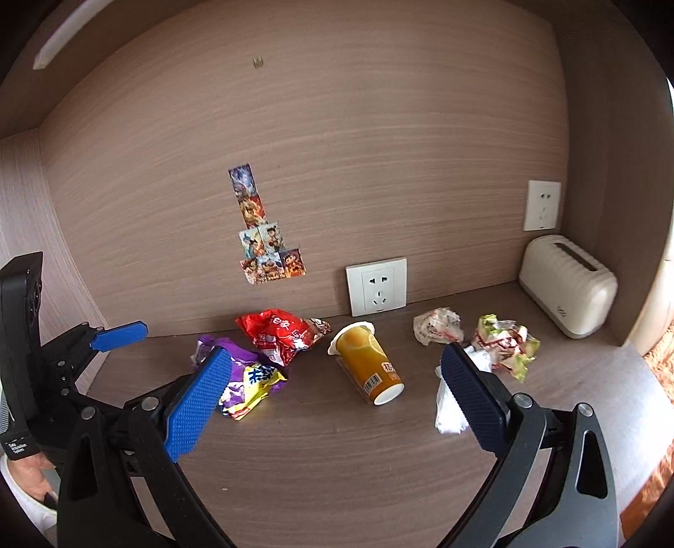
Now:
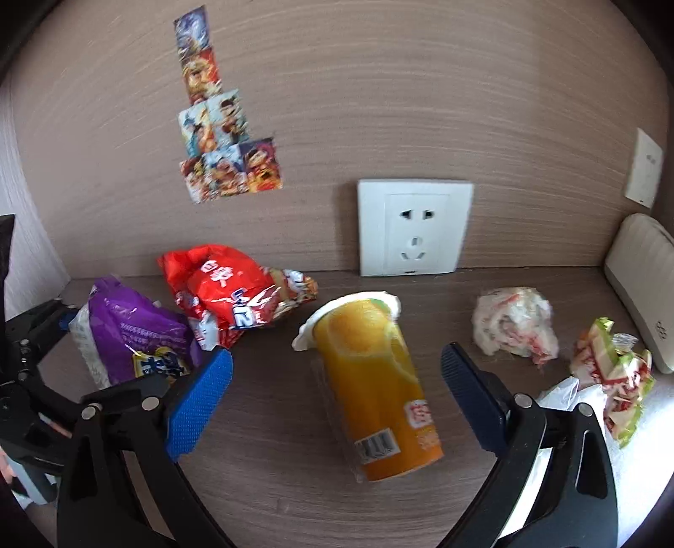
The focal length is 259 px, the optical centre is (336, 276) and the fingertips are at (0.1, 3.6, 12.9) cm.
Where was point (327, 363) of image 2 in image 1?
[344, 355]
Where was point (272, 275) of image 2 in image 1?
[306, 321]
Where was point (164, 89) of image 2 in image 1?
[224, 215]
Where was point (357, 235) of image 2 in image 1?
[348, 295]
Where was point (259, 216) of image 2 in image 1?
[291, 289]
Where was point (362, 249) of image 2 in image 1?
[351, 302]
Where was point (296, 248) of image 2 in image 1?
[314, 305]
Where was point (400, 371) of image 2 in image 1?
[377, 351]
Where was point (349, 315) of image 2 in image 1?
[352, 332]
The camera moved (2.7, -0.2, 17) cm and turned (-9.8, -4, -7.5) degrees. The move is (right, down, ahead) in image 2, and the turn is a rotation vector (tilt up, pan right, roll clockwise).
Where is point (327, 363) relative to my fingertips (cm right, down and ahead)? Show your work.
Match in image 1: (344, 355)
Lens distortion: small
With the camera's turn undone = (344, 355) rotated by (9.8, 4, 7.5) degrees = (354, 310)
Shift in y = 310 − 363 = -53 px
Pixels from centre = 310 − 276 = 34 px
Depth = (focal length × move down − pixels from centre × move ahead) / shift = (259 × (-0.2) − 34 × 17) / (-53) = (-51.8 − 578) / (-53) = -629.8 / (-53) = 11.9 cm
Right of the camera = (x − centre x) × depth / focal length = (327 − 336) × 11.9 / 259 = -0.4 cm
Down from the camera = (y − centre y) × depth / focal length = (363 − 276) × 11.9 / 259 = 4.0 cm
From the fingertips = (right, down, depth) − fingertips = (-0.4, 4.0, 11.9) − (0.1, 3.6, 12.9) = (-0.5, 0.4, -1.0) cm
Between the fingers? yes
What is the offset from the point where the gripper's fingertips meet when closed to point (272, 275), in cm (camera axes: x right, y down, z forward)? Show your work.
Match in image 1: (306, 321)
Lens distortion: small
With the camera's turn undone = (306, 321) rotated by (9.8, 4, 7.5) degrees = (322, 273)
Shift in x = 322 − 272 = 50 px
Pixels from centre = 322 − 336 = -14 px
Depth = (focal length × move right − pixels from centre × move ahead) / shift = (259 × 2.7 − (-14) × 17) / 50 = (699.3 − (-238)) / 50 = 937.3 / 50 = 18.7 cm
Right of the camera = (x − centre x) × depth / focal length = (272 − 336) × 18.7 / 259 = -4.6 cm
Down from the camera = (y − centre y) × depth / focal length = (275 − 276) × 18.7 / 259 = -0.1 cm
From the fingertips = (right, down, depth) − fingertips = (-4.6, -0.1, 18.7) − (0.1, 3.6, 12.9) = (-4.7, -3.7, 5.8) cm
Between the fingers? no
